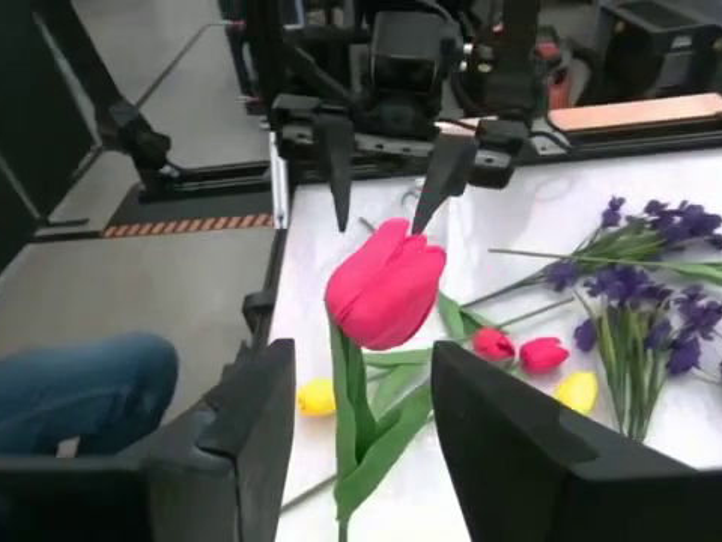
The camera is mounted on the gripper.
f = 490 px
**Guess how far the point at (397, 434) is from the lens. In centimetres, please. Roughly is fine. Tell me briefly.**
The point at (397, 434) is at a depth of 20 cm.

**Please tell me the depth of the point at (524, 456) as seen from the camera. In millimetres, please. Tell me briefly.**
In camera coordinates, the point at (524, 456) has a depth of 69 mm.

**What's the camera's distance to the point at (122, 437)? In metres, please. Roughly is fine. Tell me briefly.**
The point at (122, 437) lies at roughly 0.78 m from the camera.

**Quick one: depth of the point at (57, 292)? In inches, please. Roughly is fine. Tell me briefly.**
The estimated depth of the point at (57, 292) from the camera is 78 in.

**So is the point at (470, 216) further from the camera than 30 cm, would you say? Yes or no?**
Yes

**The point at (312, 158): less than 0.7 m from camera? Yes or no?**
Yes

